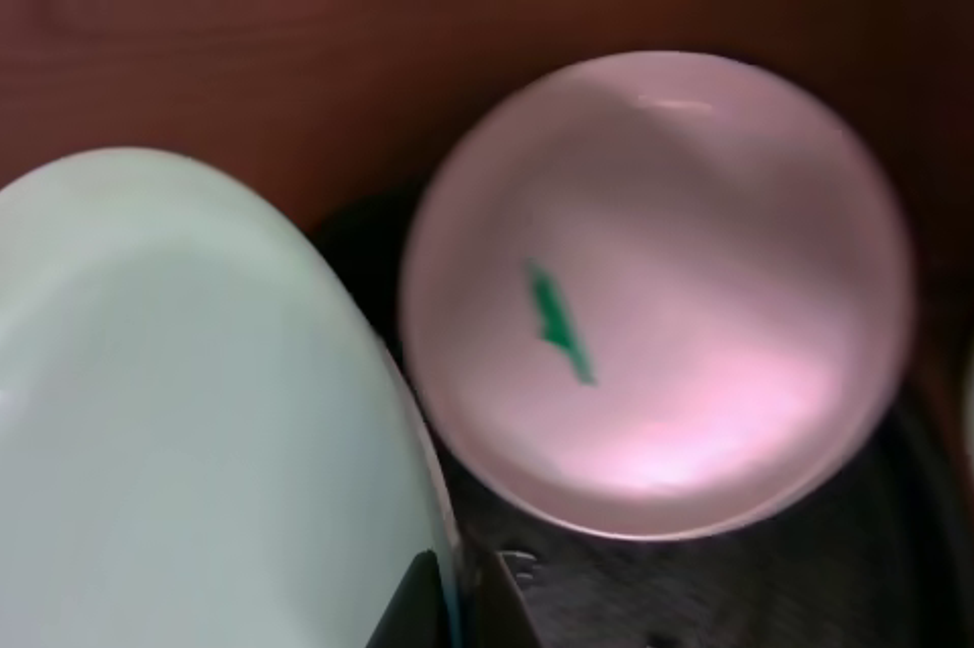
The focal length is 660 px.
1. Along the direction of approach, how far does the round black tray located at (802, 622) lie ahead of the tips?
0.116 metres
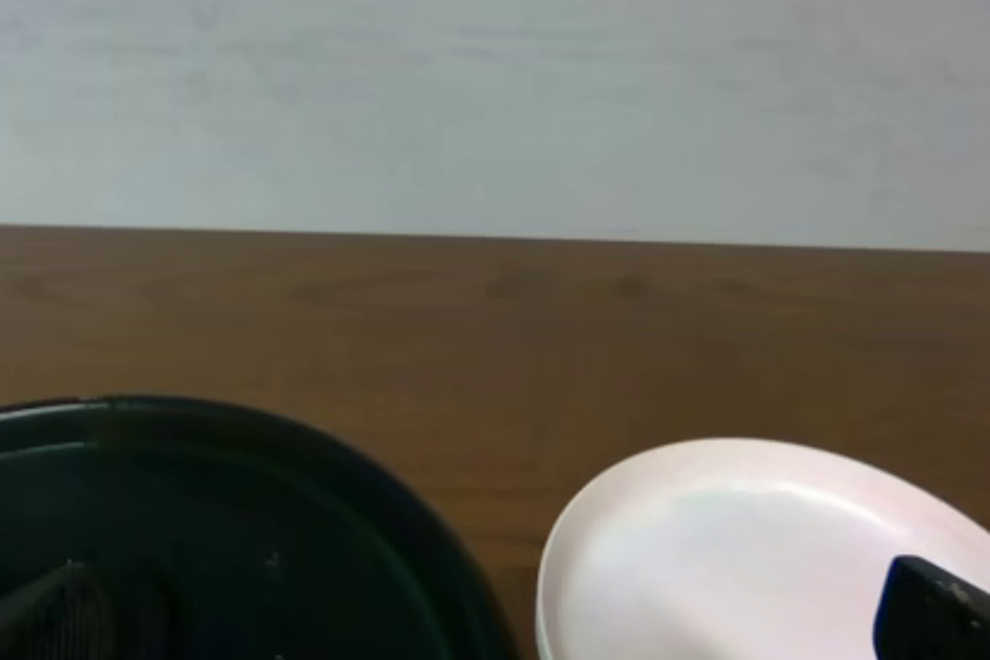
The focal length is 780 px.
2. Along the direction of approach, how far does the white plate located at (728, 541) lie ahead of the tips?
0.192 metres
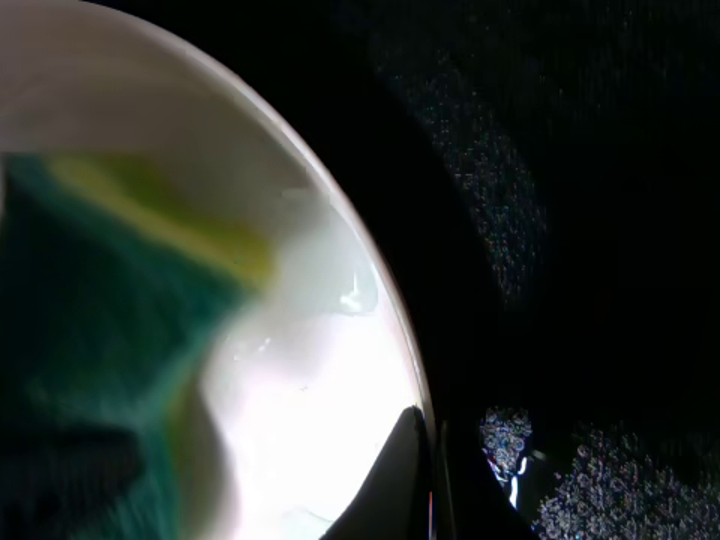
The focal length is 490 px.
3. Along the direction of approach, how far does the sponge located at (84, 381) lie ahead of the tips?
0.012 metres
